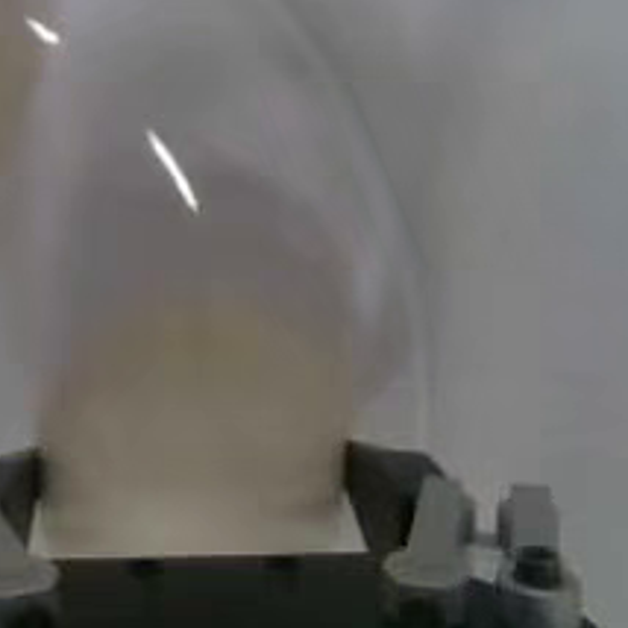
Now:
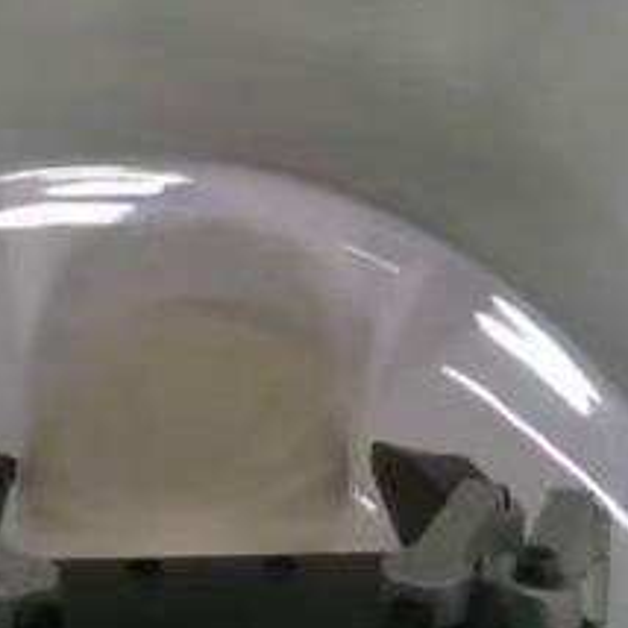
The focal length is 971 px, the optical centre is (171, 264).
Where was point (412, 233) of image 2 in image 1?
out of view
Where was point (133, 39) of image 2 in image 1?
out of view
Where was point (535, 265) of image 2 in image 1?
out of view
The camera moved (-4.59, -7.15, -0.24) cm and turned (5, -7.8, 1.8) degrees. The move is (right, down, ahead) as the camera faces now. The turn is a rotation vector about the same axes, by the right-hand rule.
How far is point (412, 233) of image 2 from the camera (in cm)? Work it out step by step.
In image 1: out of view, so can't triangulate
Estimated depth ≈ 24.7 cm
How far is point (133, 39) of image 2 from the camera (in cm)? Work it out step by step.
In image 1: out of view, so can't triangulate
Estimated depth ≈ 27.1 cm
